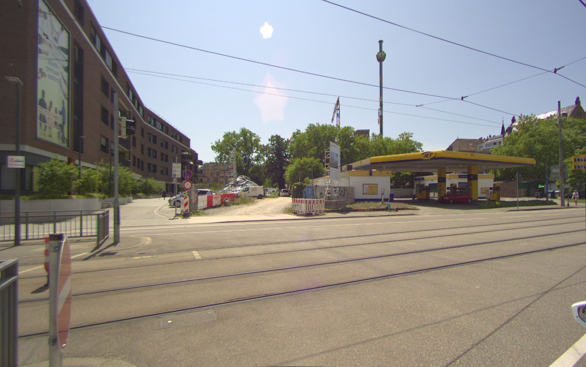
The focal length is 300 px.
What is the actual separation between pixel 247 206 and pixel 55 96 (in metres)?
15.3

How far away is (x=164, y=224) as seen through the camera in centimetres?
1439

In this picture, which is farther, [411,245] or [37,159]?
[37,159]

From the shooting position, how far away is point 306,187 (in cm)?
2359

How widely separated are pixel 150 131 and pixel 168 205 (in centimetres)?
4133

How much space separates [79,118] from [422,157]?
112ft

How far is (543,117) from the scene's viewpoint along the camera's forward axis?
69072mm

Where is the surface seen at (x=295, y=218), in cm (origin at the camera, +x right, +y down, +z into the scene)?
(1, 183, 1742)

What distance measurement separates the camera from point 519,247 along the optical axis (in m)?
8.06

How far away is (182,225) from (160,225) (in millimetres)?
1009

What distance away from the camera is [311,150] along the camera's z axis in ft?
241

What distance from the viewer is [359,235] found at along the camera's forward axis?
33.6 feet

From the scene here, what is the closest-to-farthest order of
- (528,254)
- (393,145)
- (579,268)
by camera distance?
(579,268)
(528,254)
(393,145)

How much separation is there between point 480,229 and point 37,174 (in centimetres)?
2415

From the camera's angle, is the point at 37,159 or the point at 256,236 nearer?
the point at 256,236

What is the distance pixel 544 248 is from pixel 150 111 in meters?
66.1

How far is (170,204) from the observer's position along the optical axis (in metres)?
28.5

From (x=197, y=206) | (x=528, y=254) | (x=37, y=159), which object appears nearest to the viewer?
(x=528, y=254)

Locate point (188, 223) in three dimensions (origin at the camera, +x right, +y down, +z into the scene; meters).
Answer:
(-5.28, 1.80, 14.91)

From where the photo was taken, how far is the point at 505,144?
220 ft

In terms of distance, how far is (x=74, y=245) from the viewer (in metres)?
8.60

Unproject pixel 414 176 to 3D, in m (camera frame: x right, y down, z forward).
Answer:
(27.07, -1.95, 67.94)

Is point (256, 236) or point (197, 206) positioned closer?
point (256, 236)
